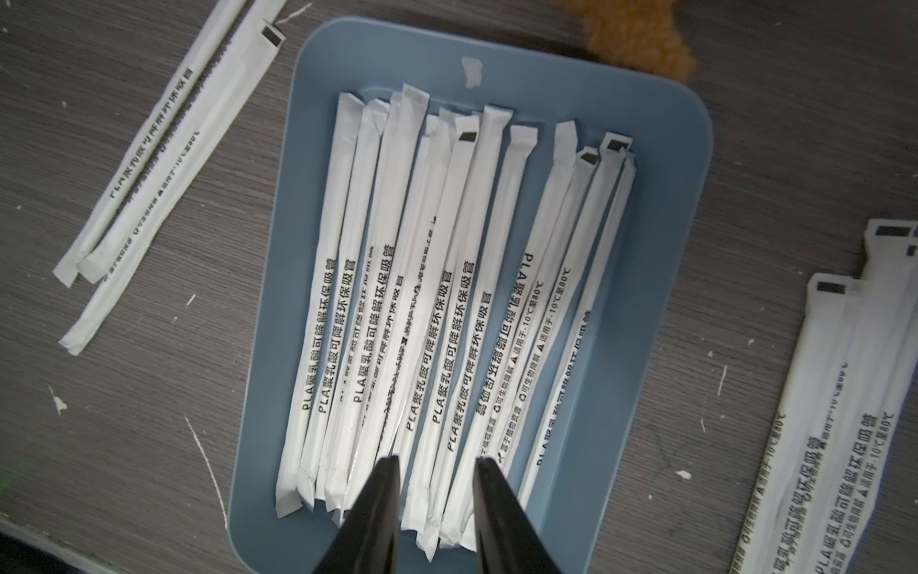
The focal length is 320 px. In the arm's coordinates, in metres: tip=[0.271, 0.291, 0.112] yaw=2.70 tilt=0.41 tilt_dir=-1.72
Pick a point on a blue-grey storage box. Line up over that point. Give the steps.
Blue-grey storage box: pixel (358, 56)
Where the gripper would land: (467, 371)
Offset right in the image ≈ -0.053 m
Offset up in the image ≈ 0.149 m
Image right, in the arm's axes = (cos(yaw), sin(yaw)) = (cos(2.70), sin(2.70)) = (-0.904, 0.427)
Image up, in the arm's axes = (-sin(yaw), cos(yaw)) = (-0.427, -0.904)
Move = offset right * image right + offset up * image up = -0.053 * (-0.904, 0.427) + 0.149 * (-0.427, -0.904) = (-0.016, -0.157) m
Target = tip + move = (0.271, 0.291) + (-0.016, -0.157) = (0.255, 0.134) m
Length of the move = sqrt((-0.016)^2 + (-0.157)^2) = 0.158 m
Already lined up (within 0.02 m)? 0.158 >= 0.02, so no
